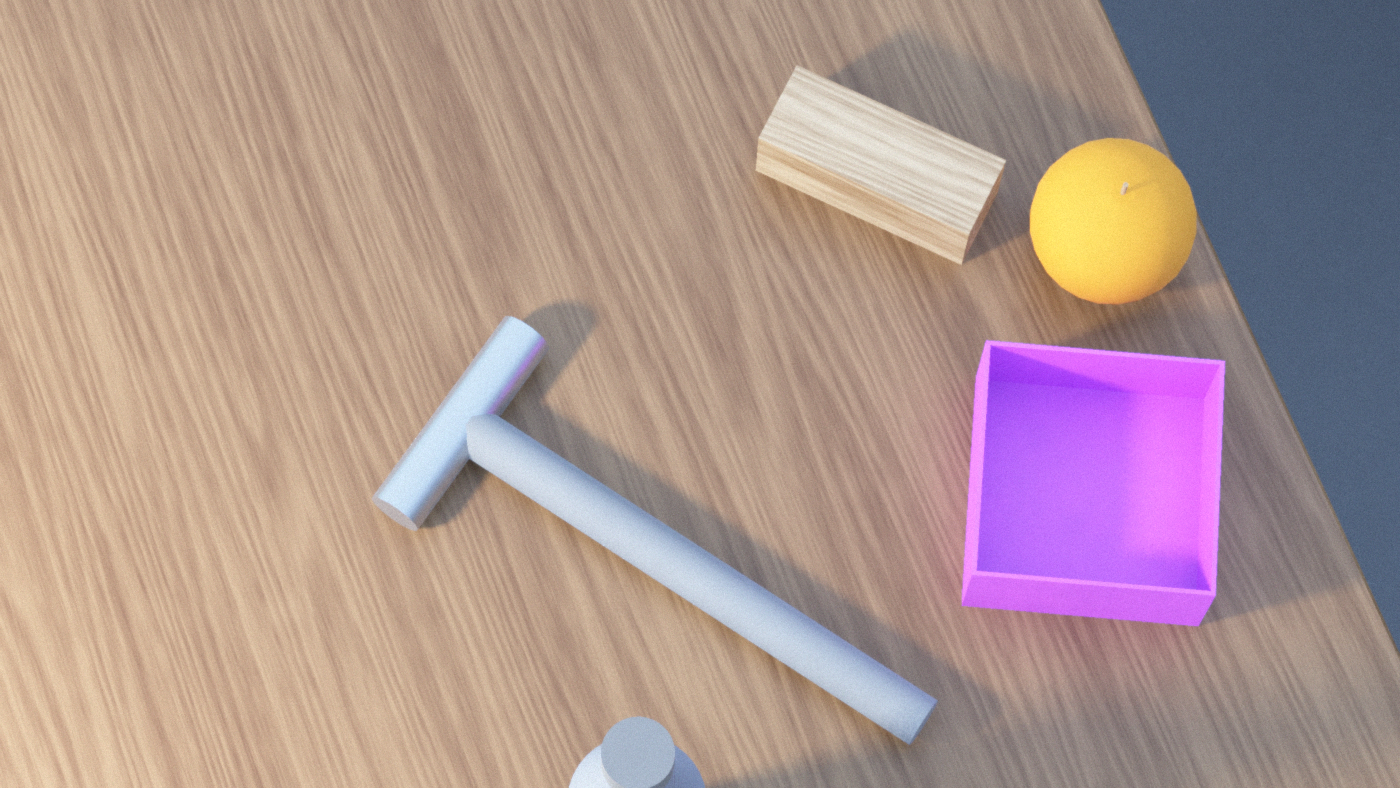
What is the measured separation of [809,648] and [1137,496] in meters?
0.181

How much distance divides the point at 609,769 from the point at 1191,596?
1.138 feet

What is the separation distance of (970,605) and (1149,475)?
10.9 cm

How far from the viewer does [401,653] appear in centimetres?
172.7

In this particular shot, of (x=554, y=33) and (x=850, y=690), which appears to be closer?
(x=850, y=690)

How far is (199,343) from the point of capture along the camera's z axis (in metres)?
1.775

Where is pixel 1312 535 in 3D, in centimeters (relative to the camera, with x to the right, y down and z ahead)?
(29.4, 6.8, 175.4)

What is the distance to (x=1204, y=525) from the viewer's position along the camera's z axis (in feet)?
5.682

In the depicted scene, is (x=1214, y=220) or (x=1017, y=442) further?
(x=1214, y=220)

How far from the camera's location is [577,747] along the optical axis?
5.623 ft

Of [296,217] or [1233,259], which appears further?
[1233,259]

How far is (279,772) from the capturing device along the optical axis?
1707 mm

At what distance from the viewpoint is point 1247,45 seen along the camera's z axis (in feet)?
8.950

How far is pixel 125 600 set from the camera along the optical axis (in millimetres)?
1732

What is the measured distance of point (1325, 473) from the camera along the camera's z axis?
2.621m

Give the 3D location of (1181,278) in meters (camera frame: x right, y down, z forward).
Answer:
(0.236, -0.057, 1.796)

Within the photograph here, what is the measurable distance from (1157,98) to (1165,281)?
3.222 feet
